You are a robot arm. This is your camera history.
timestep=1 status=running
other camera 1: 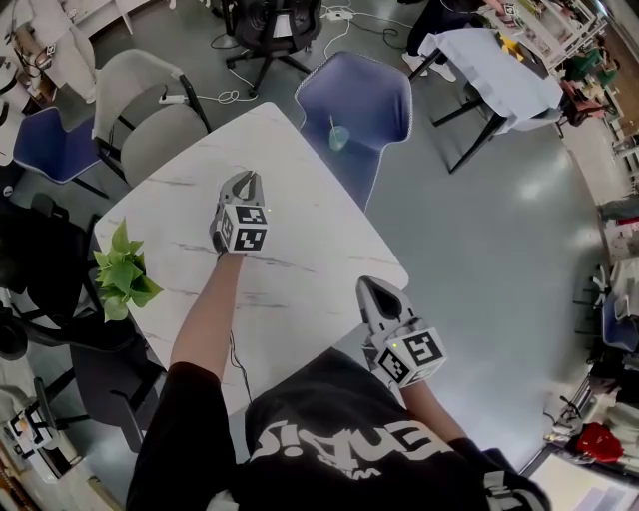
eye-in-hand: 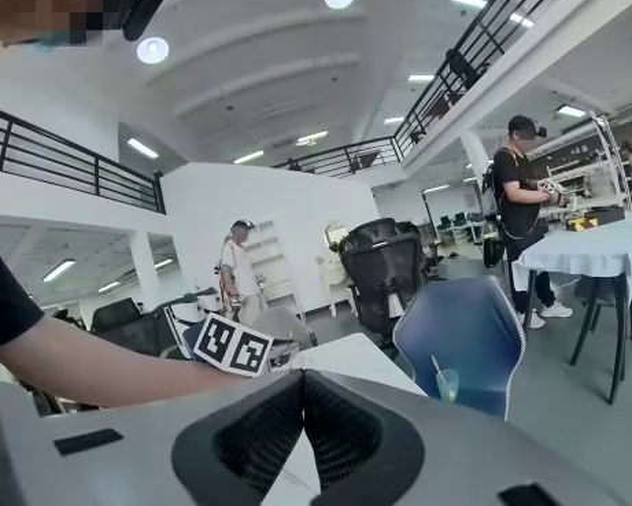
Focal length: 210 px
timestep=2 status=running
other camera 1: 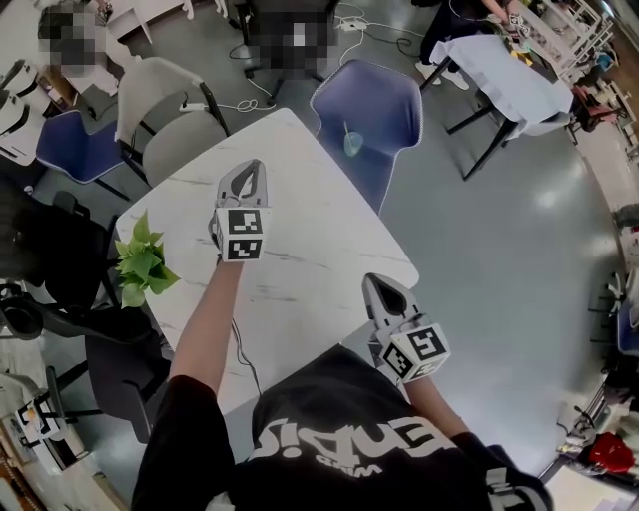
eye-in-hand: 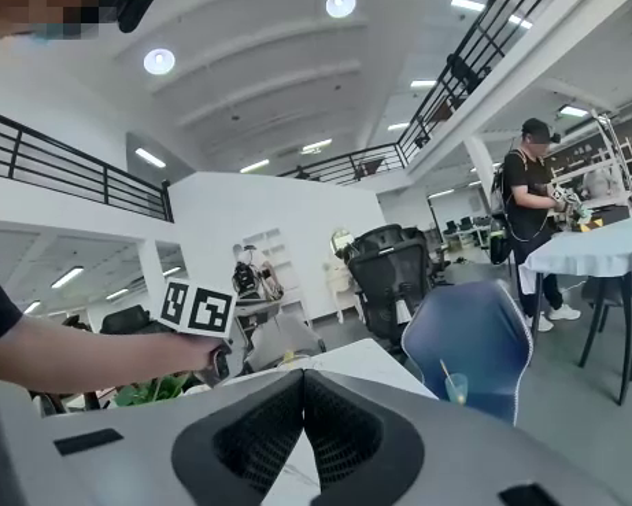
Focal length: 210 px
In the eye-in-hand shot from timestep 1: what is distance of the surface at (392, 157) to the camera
539 cm.

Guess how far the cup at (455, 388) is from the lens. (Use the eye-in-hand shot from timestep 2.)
54 cm.

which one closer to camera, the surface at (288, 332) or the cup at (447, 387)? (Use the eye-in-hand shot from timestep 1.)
The cup at (447, 387).

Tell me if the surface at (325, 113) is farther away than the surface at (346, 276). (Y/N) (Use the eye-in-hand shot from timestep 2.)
Y.

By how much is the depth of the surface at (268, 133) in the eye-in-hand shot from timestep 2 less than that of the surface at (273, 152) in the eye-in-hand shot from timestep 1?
120 cm.

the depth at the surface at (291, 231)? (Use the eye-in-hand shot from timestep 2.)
354 cm.

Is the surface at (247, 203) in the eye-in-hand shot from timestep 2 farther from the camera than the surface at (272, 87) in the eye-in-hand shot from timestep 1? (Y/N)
N.

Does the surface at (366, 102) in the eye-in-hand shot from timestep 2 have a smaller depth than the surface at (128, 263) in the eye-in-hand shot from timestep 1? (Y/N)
N.

